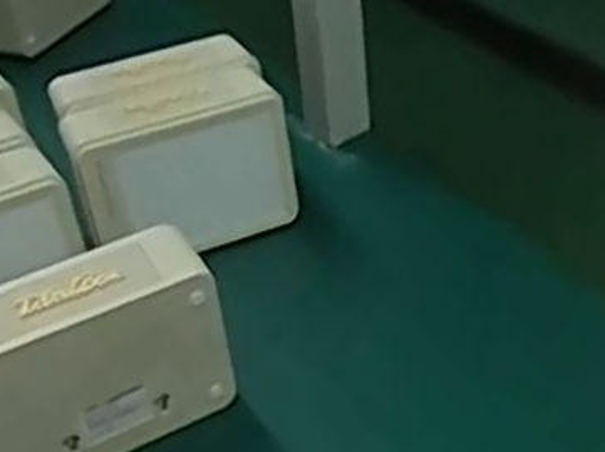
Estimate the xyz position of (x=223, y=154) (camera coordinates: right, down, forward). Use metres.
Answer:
(-0.051, -0.046, 0.734)

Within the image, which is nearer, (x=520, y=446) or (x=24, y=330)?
(x=24, y=330)

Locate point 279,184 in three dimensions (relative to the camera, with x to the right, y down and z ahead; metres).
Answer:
(-0.015, -0.027, 0.749)

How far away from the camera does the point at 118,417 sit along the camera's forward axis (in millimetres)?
613

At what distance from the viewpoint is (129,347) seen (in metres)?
0.591

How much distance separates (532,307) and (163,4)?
20.24 inches

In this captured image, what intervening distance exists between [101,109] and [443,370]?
44.4 centimetres

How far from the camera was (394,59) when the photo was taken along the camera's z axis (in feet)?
2.725

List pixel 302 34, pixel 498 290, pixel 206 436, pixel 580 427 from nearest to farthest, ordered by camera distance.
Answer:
pixel 206 436 → pixel 302 34 → pixel 498 290 → pixel 580 427

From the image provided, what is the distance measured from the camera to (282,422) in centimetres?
97.5

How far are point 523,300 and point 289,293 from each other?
0.258 meters

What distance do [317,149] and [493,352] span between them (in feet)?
1.036

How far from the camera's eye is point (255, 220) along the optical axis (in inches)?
30.09

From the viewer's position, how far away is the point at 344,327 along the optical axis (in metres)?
0.938

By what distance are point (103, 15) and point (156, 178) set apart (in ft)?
1.395

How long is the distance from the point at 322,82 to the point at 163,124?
0.137 meters

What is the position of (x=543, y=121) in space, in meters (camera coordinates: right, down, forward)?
(0.208, -0.091, 0.955)

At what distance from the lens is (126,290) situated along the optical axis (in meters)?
0.580

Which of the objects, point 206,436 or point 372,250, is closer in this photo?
point 206,436

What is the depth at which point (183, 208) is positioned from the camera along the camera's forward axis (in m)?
0.732

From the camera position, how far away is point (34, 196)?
0.674 metres

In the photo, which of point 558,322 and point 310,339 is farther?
point 558,322

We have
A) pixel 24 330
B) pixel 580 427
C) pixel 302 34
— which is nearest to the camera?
pixel 24 330
